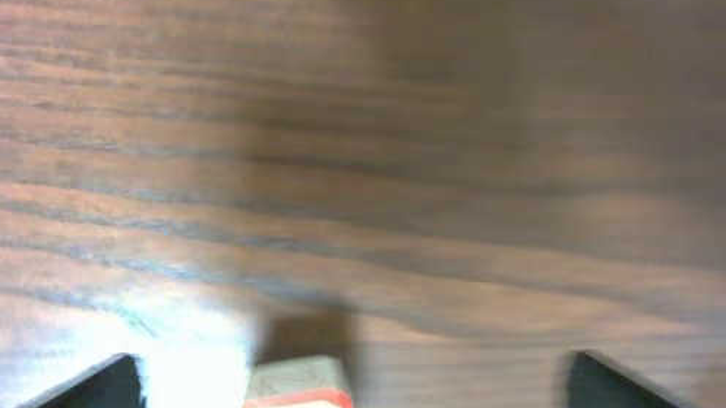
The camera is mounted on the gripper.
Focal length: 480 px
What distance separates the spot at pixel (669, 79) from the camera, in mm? Approximately 182 mm.
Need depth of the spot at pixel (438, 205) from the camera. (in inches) Approximately 6.6 in.
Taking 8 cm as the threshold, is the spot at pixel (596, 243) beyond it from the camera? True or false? True.
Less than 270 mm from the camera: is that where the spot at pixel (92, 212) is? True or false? True.
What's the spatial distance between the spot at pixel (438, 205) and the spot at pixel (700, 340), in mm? Approximately 116 mm.
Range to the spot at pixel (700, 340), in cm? Approximately 18.3 cm.
